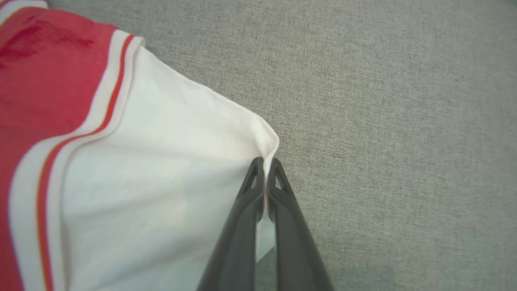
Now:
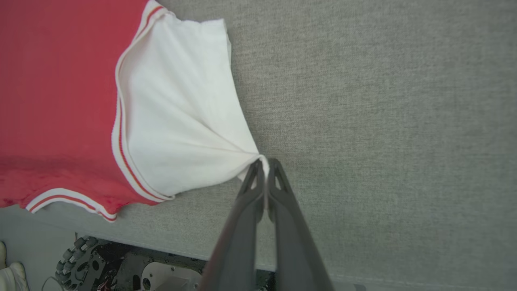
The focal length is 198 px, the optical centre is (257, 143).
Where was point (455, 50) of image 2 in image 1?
out of view
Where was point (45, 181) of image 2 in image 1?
out of view
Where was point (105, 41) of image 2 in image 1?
out of view
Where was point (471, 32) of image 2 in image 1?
out of view
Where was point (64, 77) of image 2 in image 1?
out of view
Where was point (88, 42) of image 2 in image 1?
out of view
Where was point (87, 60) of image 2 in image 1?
out of view
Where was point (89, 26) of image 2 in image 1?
out of view
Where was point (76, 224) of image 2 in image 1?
out of view
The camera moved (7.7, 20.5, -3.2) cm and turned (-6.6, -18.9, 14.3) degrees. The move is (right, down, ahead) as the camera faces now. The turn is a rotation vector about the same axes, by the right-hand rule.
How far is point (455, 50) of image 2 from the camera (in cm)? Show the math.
In image 1: out of view, so can't triangulate
Depth ≈ 11.8 cm
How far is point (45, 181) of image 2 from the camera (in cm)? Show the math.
In image 1: out of view, so can't triangulate
Depth ≈ 19.1 cm
